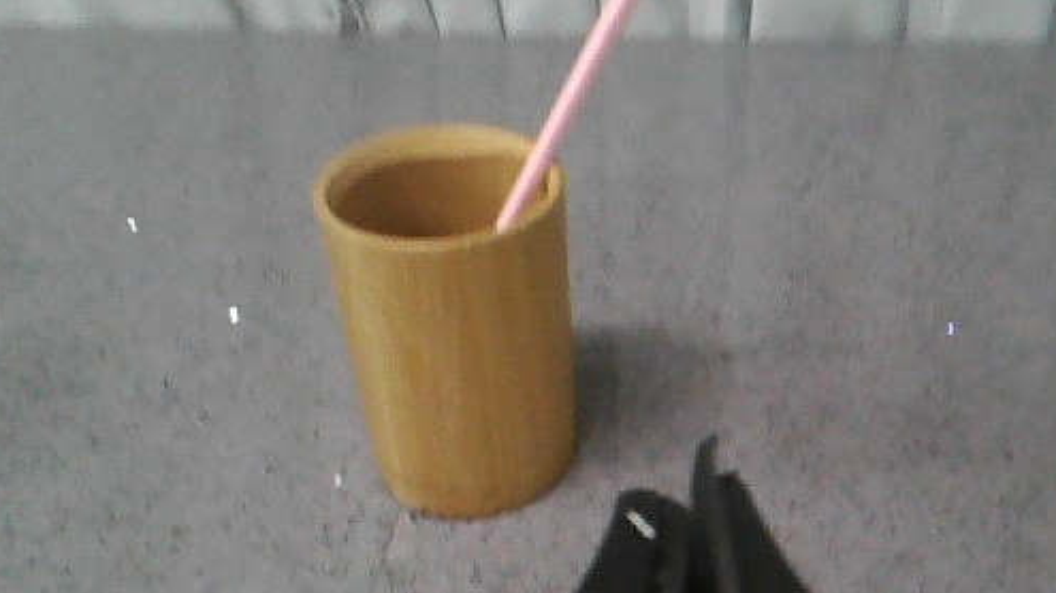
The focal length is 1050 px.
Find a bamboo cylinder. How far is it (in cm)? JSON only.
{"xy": [449, 318], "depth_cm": 33.8}
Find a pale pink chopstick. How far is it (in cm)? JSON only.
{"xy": [581, 73], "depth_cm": 34.3}
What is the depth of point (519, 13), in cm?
76.3
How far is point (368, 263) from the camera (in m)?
0.329
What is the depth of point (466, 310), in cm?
33.7
